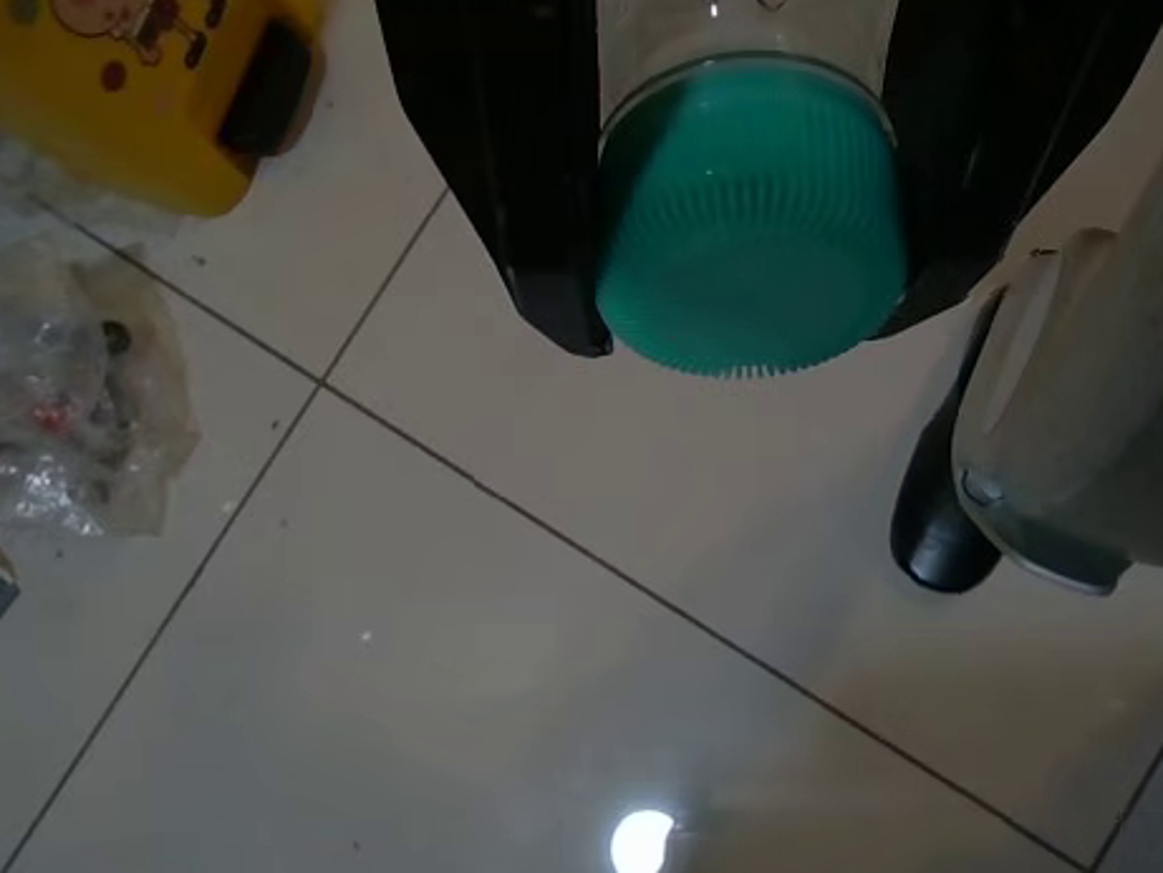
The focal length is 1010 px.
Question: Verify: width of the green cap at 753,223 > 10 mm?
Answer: yes

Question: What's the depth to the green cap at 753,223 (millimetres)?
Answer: The range from the camera to the green cap at 753,223 is 79 mm.

